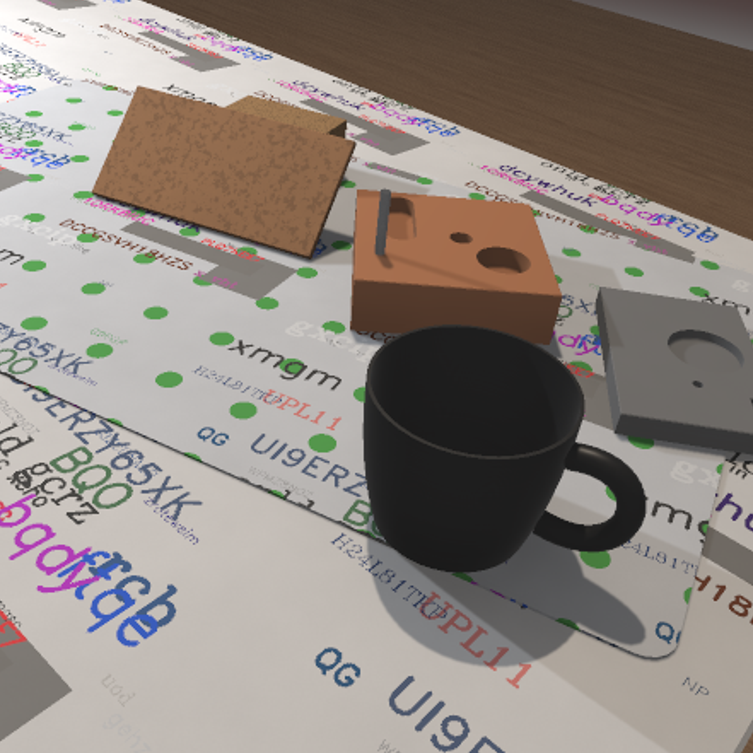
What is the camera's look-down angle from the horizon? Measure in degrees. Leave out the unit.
36
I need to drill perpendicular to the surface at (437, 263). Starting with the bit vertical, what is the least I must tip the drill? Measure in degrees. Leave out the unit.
0
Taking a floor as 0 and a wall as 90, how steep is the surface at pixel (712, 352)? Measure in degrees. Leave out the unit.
2
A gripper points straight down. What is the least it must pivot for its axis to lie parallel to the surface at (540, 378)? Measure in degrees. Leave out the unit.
2
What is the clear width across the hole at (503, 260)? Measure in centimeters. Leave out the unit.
3
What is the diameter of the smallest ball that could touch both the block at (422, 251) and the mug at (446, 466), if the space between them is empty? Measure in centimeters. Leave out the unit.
9
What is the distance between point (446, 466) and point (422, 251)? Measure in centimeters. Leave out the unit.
20
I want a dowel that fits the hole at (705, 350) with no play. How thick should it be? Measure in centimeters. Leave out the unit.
4
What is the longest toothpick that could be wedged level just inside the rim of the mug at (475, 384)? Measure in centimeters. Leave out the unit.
7
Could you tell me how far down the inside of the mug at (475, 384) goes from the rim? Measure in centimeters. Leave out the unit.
6
